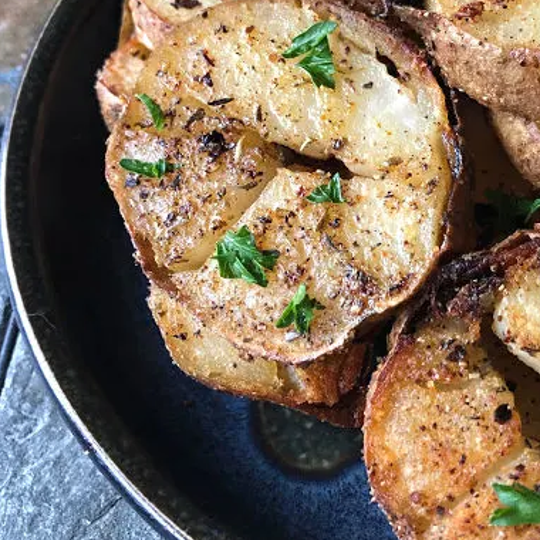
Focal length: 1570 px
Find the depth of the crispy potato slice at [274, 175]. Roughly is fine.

28 centimeters

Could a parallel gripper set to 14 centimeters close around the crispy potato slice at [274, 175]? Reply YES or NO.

YES

